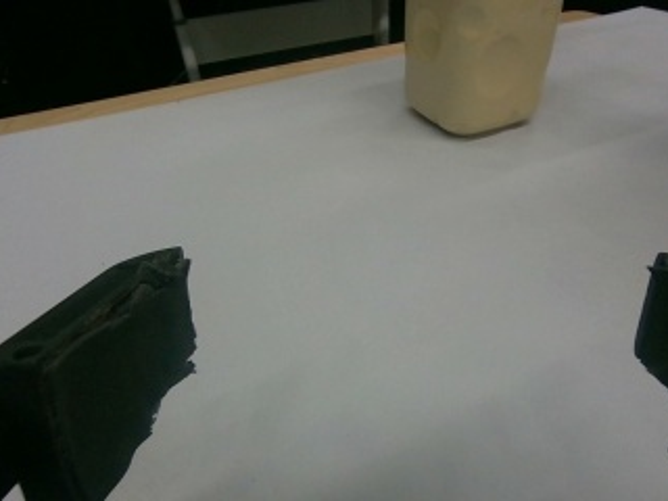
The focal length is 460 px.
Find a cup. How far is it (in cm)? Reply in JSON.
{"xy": [479, 63], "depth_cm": 28.3}
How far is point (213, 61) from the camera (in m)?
1.613
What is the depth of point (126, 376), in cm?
6.8
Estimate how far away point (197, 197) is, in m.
0.274
